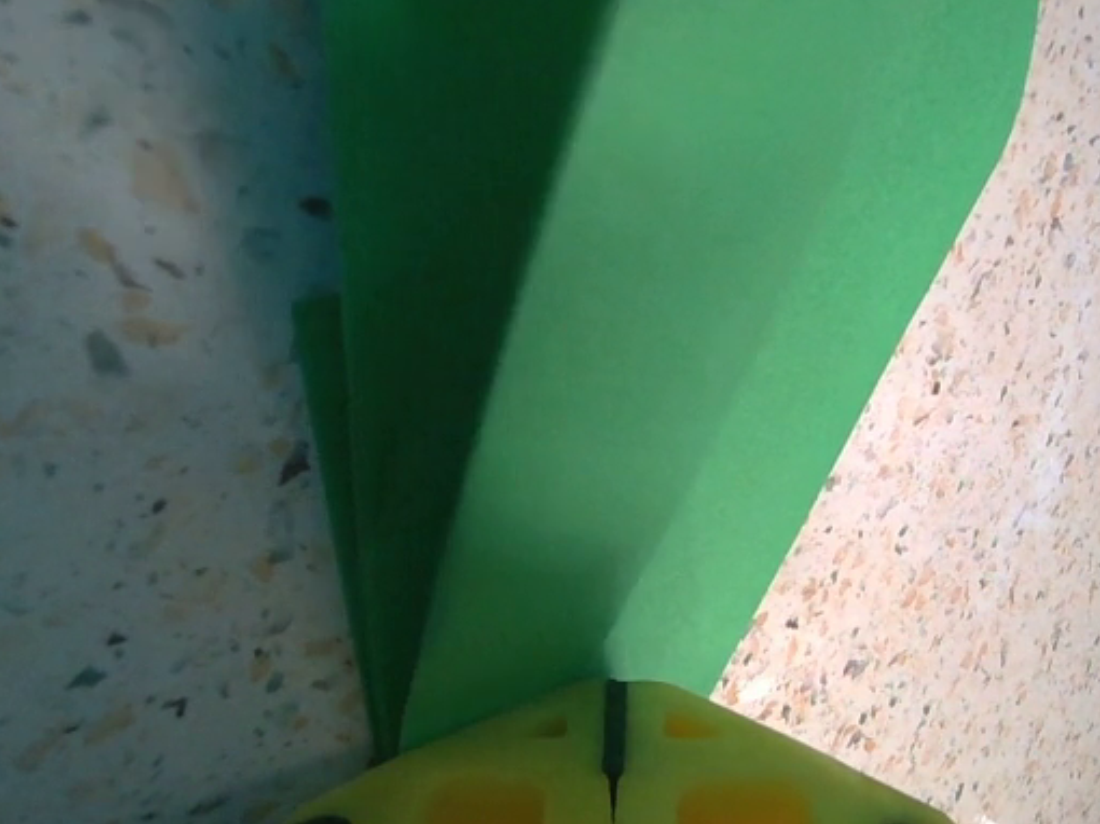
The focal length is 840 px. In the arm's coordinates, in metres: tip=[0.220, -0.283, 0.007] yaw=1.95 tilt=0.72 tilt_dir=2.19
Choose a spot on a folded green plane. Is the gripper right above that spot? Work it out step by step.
Folded green plane: pixel (732, 294)
Spot straight below the gripper: (600, 720)
Error right in the image ≈ 0.013 m
Error up in the image ≈ 0.047 m
Image right, in the arm's axes = (cos(yaw), sin(yaw)) = (cos(1.95), sin(1.95)) = (-0.370, 0.929)
Image up, in the arm's axes = (-sin(yaw), cos(yaw)) = (-0.929, -0.370)
Move = error right · image right + error up · image up = 0.013 · (-0.370, 0.929) + 0.047 · (-0.929, -0.370) = (-0.048, -0.005) m
Goal = tip + move = (0.220, -0.283) + (-0.048, -0.005) = (0.172, -0.288) m
Length of the move = √((-0.048)² + (-0.005)²) = 0.048 m
Lined up (within 0.02 m)? 0.048 ≥ 0.02, so no
